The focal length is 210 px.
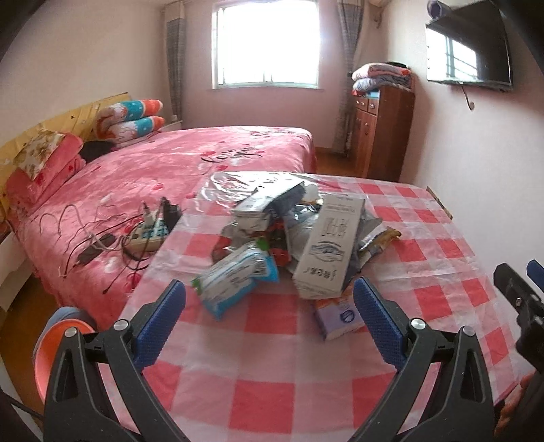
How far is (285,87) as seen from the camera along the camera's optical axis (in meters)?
2.213

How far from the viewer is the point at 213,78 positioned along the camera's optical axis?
7.420ft

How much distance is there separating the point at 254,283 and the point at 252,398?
0.130m

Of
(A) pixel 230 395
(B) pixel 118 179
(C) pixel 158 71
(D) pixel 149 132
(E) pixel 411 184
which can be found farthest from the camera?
(C) pixel 158 71

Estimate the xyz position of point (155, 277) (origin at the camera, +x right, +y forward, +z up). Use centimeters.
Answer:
(-16.4, 26.2, -8.1)

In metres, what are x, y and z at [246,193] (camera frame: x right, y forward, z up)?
(-0.050, 0.460, 0.063)

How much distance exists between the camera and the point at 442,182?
0.879 meters

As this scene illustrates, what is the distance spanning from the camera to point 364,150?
64.81 inches

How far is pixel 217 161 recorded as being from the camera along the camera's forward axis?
35.35 inches

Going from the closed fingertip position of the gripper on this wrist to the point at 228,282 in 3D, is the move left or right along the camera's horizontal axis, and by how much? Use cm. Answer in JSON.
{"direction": "left", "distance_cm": 4.4}

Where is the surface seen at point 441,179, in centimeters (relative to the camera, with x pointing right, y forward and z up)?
(100.0, 88.1, 24.6)

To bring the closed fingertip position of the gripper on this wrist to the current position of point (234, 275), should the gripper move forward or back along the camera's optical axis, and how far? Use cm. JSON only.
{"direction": "forward", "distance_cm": 9.1}

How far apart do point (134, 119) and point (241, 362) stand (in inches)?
85.25

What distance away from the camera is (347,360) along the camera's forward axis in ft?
0.561

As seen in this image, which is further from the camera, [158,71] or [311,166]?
[158,71]

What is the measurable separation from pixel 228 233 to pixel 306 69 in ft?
8.759

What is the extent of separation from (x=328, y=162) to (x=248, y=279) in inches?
89.64

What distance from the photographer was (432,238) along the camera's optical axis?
1.045 feet

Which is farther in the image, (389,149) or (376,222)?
(389,149)

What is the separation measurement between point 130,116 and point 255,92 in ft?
5.164

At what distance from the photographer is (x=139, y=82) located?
1876 mm

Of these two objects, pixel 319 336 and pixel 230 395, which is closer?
pixel 230 395

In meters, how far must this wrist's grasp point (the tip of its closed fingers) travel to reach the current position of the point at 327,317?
0.108

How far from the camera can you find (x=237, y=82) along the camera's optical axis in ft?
7.614

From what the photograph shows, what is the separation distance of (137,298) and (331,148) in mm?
2723

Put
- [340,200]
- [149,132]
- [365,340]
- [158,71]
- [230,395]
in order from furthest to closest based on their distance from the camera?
[158,71], [149,132], [340,200], [365,340], [230,395]

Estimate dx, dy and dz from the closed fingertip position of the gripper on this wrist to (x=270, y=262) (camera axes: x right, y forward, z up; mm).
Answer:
(3, 109, -13)
